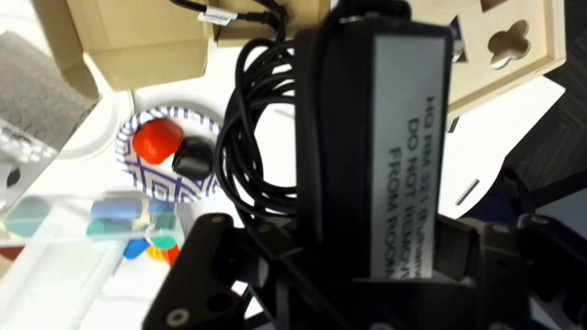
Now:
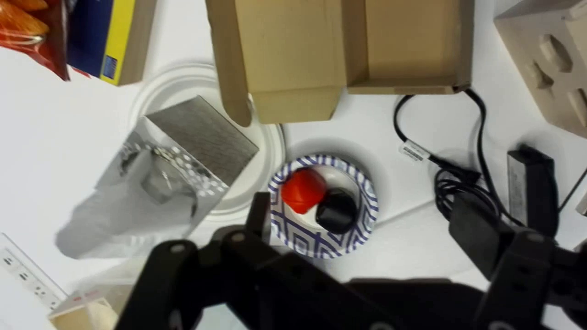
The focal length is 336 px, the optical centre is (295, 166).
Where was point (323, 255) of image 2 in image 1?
[183, 199]
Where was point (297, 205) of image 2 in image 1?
[150, 157]
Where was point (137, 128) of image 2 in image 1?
out of view
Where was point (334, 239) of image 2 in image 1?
[194, 184]
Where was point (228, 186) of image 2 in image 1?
[59, 147]
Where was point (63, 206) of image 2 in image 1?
out of view
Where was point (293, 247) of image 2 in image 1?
[152, 194]
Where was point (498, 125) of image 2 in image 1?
hidden
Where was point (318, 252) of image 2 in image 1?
[179, 197]
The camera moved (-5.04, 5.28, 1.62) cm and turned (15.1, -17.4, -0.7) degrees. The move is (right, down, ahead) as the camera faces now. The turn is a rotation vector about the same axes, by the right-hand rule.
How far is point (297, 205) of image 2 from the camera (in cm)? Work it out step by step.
Same point in image 1: (150, 157)
Lens distortion: small
Corrected for the turn = (150, 157) rotated by (-15.1, 17.4, 0.7) degrees = (258, 244)
Parallax in x = 258 - 297 = -39 px
Pixels from centre = 258 - 295 = -37 px
Depth = (focal length * move right - pixels from centre * move ahead) / parallax = (336 * (-5.04) - (-37) * 1.62) / (-39) = (-1693.44 - (-59.94)) / (-39) = -1633.5 / (-39) = 41.9 cm
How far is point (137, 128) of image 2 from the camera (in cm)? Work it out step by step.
Same point in image 1: out of view, so can't triangulate
Estimated depth ≈ 33.5 cm
